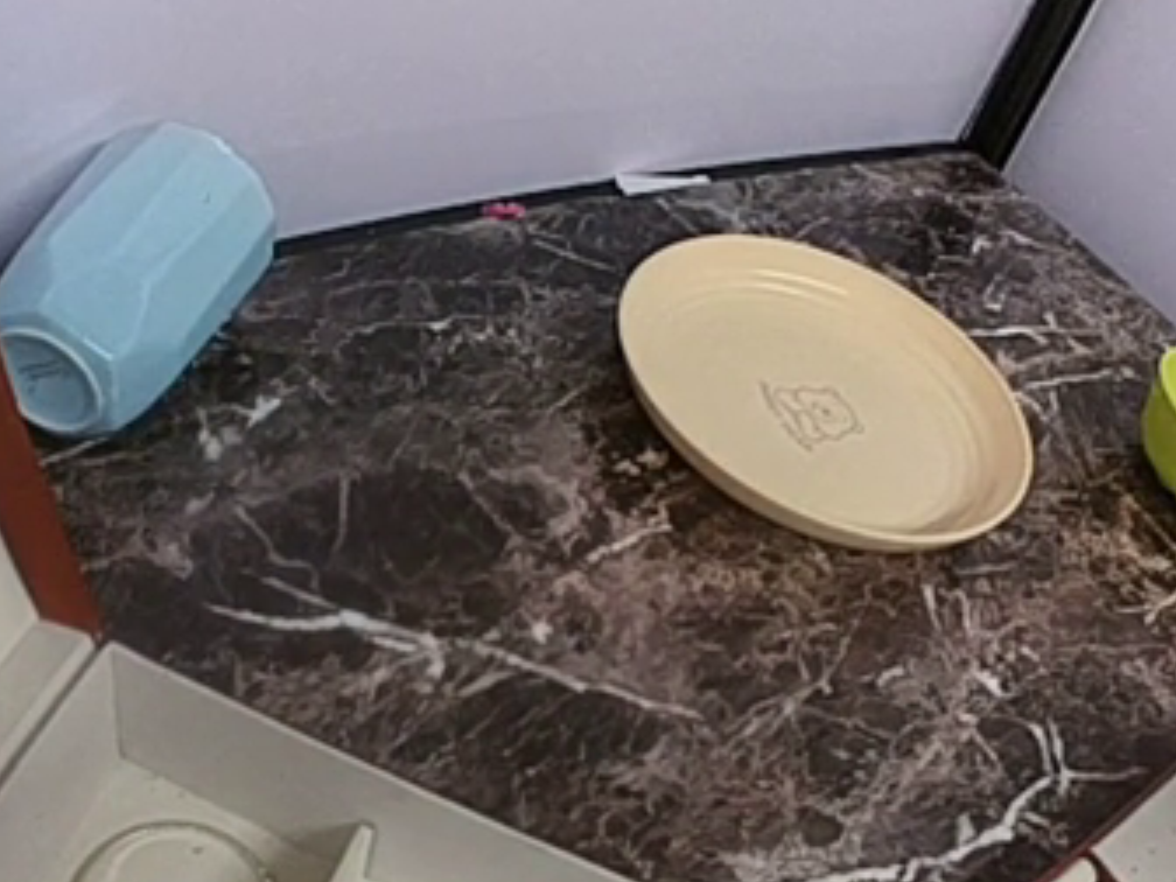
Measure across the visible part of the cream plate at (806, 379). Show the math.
Actual size ≈ 19.7 cm
Edges: (624, 296), (1025, 496)
Size in pixels = √((1025 − 624)² + (496 − 296)²) = 448 px
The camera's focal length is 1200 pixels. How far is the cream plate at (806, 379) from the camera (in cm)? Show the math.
Distance = focal length × actual size ÷ size in pixels = 1200 × 19.7 ÷ 448 = 52.8 cm
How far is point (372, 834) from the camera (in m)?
0.314
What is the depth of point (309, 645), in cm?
38.9
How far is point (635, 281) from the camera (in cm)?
51.9
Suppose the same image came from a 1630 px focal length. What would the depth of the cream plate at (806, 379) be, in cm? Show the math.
Distance = focal length × actual size ÷ size in pixels = 1630 × 19.7 ÷ 448 = 71.7 cm
